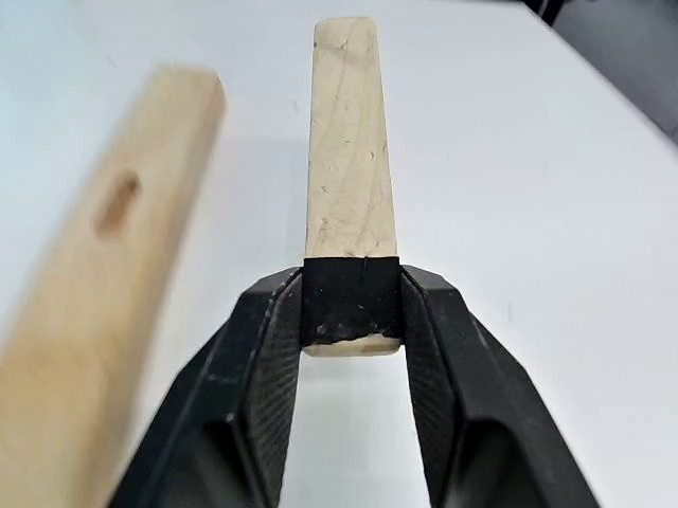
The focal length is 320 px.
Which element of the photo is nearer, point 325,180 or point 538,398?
point 538,398

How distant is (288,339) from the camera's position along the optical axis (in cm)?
7.7

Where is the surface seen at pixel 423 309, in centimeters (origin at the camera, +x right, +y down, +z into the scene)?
(1.7, 1.0, 7.0)

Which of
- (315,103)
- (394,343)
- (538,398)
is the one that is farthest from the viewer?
(315,103)

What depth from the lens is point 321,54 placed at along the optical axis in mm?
140

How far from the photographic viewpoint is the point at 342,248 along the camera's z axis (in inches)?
3.81

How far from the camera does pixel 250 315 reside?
67mm

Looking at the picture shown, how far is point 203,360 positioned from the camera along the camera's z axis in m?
0.06

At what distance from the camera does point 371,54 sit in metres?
0.14

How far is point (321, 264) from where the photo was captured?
9.4 centimetres

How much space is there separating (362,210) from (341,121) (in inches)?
1.70

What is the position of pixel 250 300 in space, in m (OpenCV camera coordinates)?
(-0.021, 0.008, 0.072)

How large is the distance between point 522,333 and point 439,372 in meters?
0.12

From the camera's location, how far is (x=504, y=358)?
61mm

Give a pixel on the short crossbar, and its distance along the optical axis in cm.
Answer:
[348,137], 12.1 cm

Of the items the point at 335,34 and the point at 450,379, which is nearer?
the point at 450,379

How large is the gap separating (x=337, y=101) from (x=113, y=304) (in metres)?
0.11

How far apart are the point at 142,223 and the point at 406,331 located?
122 millimetres
